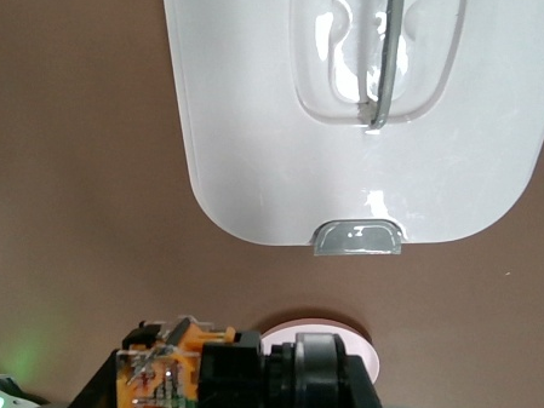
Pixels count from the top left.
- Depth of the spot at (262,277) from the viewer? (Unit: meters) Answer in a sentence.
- The camera is 0.565 meters from the spot at (262,277).
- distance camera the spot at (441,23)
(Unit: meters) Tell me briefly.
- Close to 0.270 meters.
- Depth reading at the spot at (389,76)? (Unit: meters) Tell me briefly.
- Roughly 0.243 meters.
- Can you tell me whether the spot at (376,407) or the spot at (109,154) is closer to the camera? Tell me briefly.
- The spot at (376,407).
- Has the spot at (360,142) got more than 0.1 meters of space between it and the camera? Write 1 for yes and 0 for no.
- 1
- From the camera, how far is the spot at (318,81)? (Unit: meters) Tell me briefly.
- Roughly 0.287 meters.
